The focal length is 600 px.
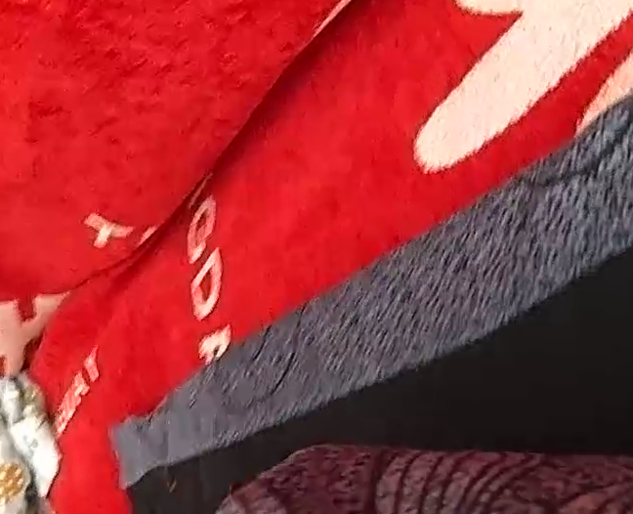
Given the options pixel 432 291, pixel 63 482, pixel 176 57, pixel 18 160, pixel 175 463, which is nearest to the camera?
pixel 432 291

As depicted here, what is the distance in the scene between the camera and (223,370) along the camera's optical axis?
0.896ft

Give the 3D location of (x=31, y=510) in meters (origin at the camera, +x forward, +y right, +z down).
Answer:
(0.603, -0.333, 0.288)

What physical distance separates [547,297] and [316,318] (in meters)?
0.096

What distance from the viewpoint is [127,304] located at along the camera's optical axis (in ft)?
1.383

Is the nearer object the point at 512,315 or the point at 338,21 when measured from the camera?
the point at 512,315

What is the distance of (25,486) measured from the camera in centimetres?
58.7

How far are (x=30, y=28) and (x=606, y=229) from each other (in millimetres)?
182

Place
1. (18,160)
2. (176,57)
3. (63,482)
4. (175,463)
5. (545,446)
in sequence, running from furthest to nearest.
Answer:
1. (63,482)
2. (175,463)
3. (18,160)
4. (176,57)
5. (545,446)

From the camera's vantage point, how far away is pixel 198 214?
1.107ft

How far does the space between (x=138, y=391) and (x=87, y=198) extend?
0.172 metres

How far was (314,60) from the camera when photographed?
247 millimetres

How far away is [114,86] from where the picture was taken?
211 mm

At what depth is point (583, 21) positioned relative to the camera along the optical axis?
0.485 feet

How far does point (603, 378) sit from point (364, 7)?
16.5cm

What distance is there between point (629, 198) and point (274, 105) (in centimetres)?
18.2

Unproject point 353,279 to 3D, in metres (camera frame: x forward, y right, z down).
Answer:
(0.202, 0.012, 0.008)

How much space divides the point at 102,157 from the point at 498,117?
16.8 centimetres

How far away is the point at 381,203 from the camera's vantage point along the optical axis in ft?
0.694

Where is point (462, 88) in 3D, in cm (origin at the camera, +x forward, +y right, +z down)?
(18.4, 4.6, -5.4)

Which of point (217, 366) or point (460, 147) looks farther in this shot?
point (217, 366)

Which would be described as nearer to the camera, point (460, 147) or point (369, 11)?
point (460, 147)

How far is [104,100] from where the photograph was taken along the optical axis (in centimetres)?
21.7
